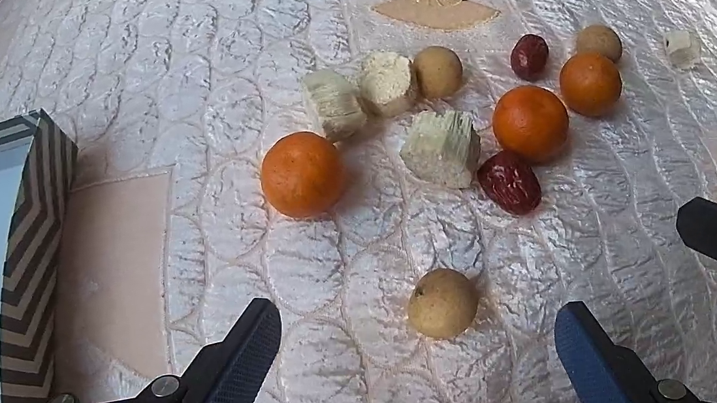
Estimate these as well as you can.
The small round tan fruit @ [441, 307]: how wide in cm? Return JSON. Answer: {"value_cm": 2.3}
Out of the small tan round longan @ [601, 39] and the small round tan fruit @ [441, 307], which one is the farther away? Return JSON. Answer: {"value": "small tan round longan"}
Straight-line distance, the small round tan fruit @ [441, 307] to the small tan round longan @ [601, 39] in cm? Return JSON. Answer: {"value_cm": 17.2}
